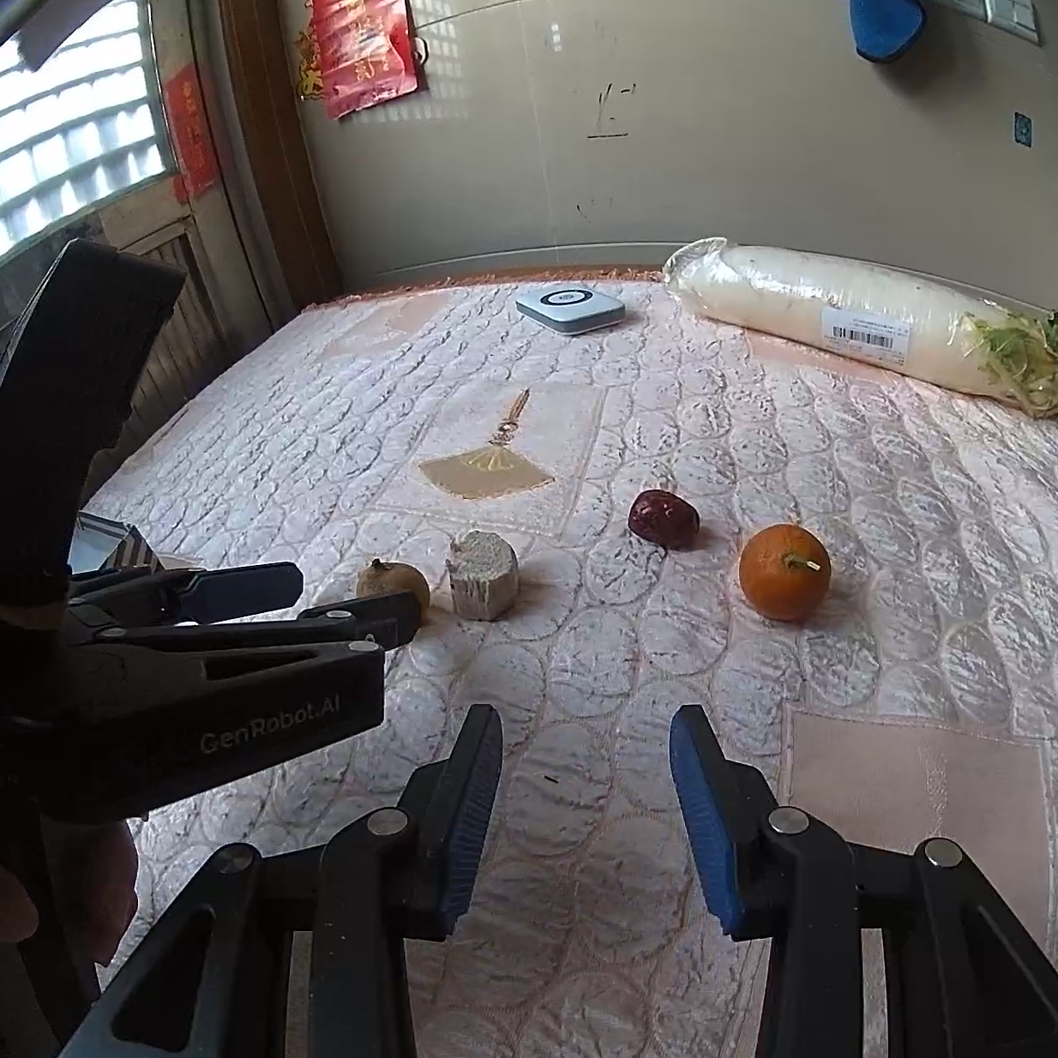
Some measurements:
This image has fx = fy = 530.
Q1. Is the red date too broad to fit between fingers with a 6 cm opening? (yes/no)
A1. No.

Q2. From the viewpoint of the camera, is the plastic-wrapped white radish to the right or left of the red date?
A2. right

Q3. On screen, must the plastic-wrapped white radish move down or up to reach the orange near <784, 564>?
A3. down

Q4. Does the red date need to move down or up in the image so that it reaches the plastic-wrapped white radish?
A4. up

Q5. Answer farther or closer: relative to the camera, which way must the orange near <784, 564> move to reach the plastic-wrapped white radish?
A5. farther

